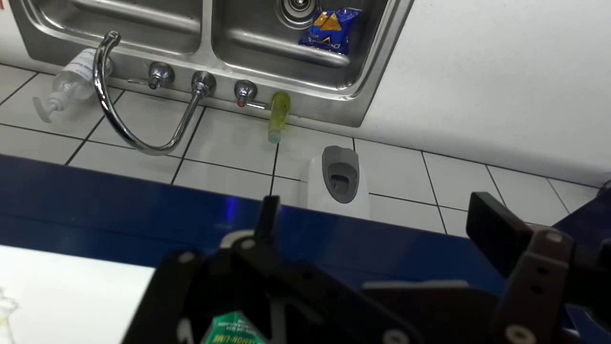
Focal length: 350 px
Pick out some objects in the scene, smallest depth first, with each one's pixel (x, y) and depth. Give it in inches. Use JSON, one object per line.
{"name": "white gray soap dispenser", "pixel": [335, 180], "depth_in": 27.7}
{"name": "clear pump bottle", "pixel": [73, 84], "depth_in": 28.5}
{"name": "blue snack bag", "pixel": [330, 30], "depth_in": 32.7}
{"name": "chrome faucet", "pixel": [203, 83], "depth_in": 33.4}
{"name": "yellow-green bottle", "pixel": [280, 100], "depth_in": 34.2}
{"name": "stainless steel sink", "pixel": [232, 41], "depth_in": 34.8}

